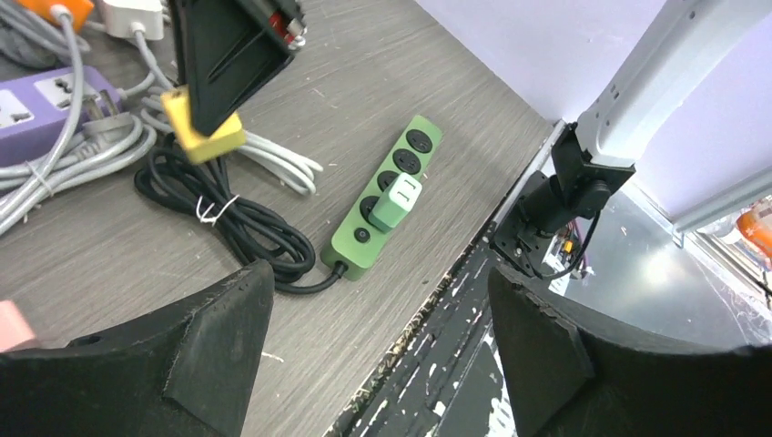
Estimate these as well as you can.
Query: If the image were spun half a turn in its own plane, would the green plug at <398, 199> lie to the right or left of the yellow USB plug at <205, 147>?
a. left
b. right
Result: a.
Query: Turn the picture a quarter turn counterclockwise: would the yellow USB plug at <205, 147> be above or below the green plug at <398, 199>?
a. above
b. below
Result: b.
